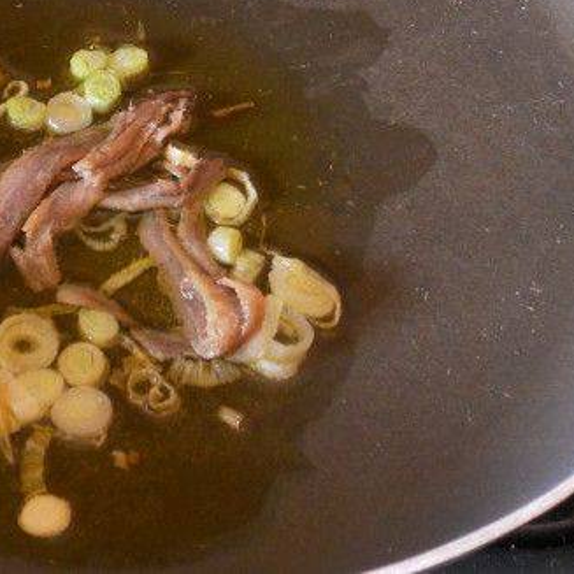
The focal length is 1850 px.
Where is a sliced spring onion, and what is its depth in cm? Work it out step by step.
Position in the image: (304, 290)
Edge pixels: (271, 258), (337, 322)
Span in the image = sqrt((337 - 271)^2 + (322 - 258)^2) = 92 px
Physical span ≈ 2.1 cm
Depth = focal length * physical span / span in the image = 1850 * 2.1 / 92 = 42.2 cm
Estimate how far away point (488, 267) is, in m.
0.43
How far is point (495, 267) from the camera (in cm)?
43.3
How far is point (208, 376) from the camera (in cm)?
41.0
